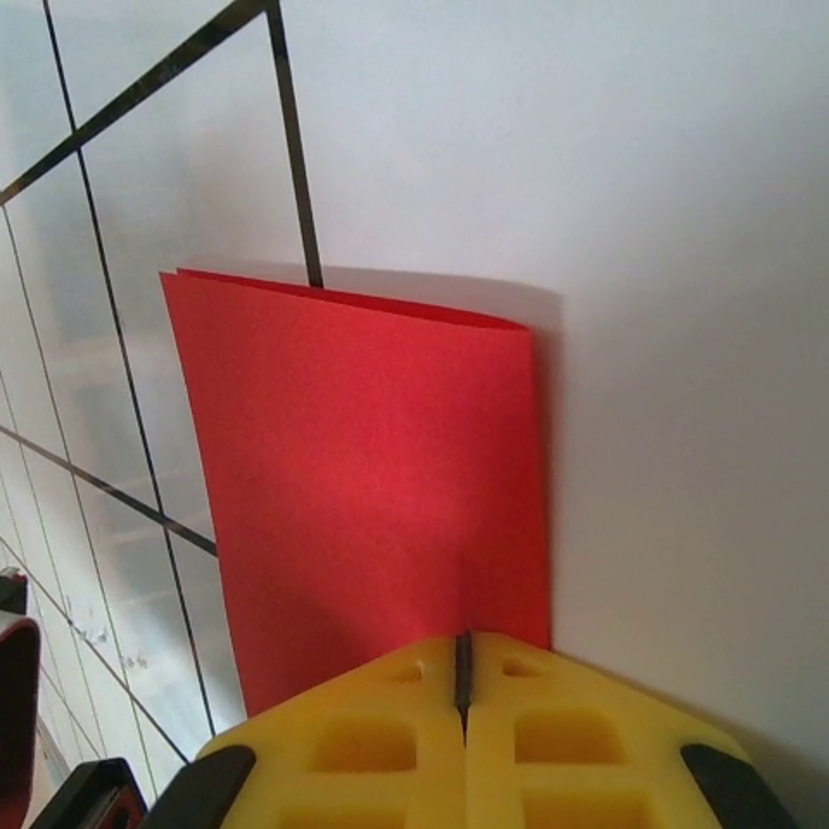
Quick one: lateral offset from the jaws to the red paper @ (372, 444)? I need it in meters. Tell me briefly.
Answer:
It's 0.013 m to the left.
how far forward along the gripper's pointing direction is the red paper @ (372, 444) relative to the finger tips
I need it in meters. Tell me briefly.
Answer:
It's 0.018 m.
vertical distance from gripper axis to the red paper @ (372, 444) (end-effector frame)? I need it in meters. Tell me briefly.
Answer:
Move 0.026 m up.
